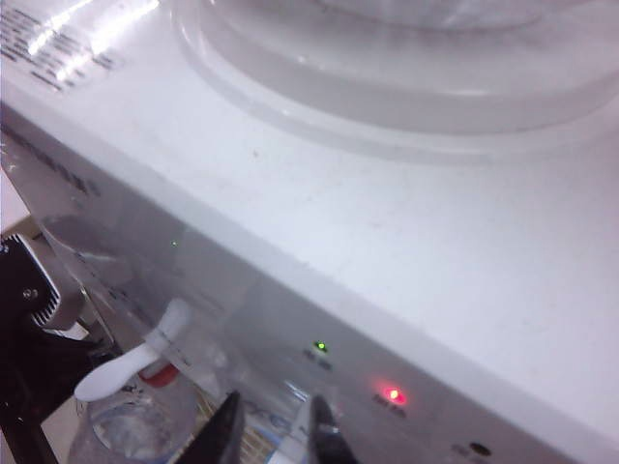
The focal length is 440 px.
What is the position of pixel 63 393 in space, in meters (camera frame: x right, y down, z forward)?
(-0.164, 0.106, 0.287)

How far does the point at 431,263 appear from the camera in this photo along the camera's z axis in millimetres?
118

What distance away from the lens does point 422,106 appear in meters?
0.143

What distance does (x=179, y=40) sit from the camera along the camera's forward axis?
18.0 centimetres

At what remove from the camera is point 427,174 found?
0.139m

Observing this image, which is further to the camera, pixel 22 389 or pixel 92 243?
pixel 22 389

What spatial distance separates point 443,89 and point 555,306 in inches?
2.89

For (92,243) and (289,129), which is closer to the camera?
(289,129)

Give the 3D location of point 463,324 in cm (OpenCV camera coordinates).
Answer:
(3.6, 2.3, 10.7)

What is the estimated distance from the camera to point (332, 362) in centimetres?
12.7

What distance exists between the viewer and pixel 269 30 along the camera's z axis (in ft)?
0.515

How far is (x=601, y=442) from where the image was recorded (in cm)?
9.3

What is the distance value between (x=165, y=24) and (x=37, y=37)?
0.051 metres

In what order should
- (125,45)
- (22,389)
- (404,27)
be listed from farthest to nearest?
(22,389)
(125,45)
(404,27)

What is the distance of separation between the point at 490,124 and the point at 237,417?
0.118 metres

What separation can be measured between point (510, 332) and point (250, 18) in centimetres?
13.6

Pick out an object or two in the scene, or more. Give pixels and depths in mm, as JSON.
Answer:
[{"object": "mug", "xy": [131, 429], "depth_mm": 277}, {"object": "switch", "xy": [121, 371], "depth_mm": 252}]

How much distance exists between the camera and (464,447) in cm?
11.4
